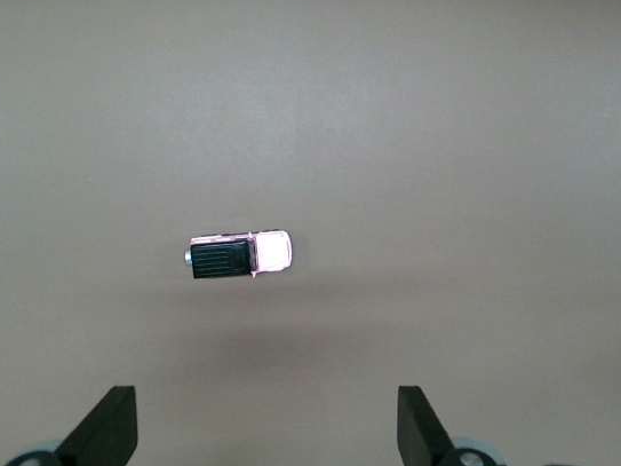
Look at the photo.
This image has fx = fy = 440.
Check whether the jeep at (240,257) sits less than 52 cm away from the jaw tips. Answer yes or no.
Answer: yes
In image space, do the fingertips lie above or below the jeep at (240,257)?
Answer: below
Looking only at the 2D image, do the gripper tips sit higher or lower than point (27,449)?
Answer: higher
